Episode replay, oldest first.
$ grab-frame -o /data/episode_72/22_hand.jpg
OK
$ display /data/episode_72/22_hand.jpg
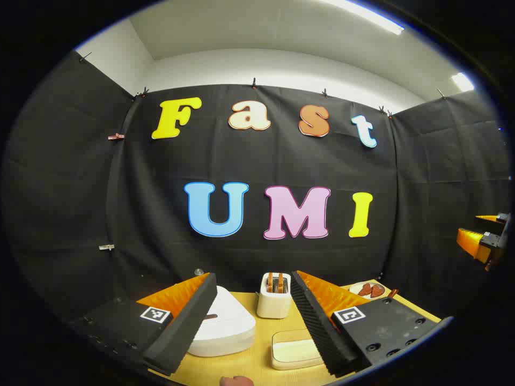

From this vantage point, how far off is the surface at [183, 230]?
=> 0.803 m.
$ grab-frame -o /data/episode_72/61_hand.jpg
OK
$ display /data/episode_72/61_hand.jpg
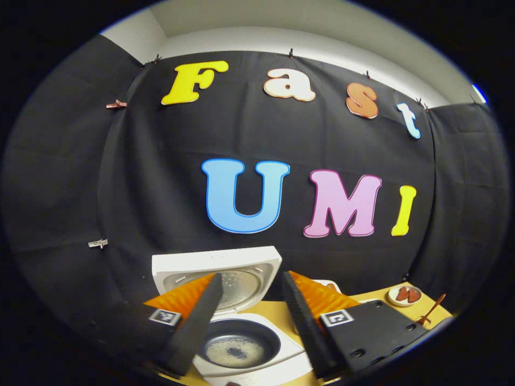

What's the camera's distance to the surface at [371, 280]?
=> 0.608 m.
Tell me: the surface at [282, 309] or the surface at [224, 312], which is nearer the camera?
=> The surface at [224, 312].
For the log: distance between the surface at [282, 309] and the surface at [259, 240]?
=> 0.364 m.
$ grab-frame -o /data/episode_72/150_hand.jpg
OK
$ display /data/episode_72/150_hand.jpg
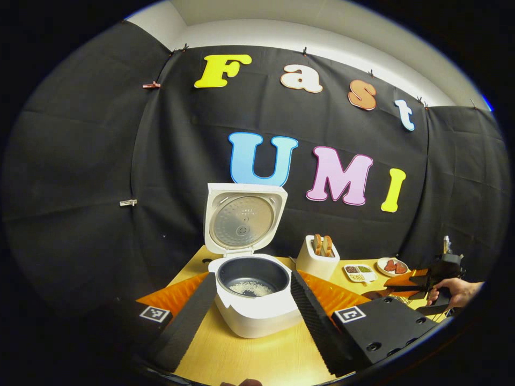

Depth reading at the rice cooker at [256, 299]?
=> 0.303 m.
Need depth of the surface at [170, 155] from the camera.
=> 0.771 m.
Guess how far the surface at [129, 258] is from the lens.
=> 0.669 m.
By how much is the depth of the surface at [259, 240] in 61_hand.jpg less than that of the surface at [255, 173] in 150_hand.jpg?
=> 0.163 m.
